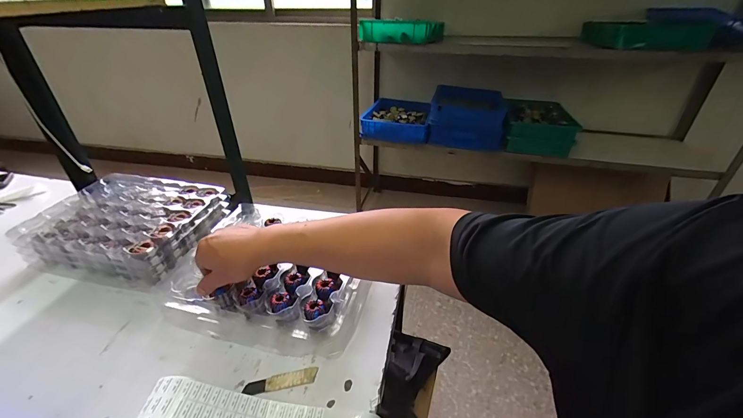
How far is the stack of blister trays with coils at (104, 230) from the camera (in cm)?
68.4
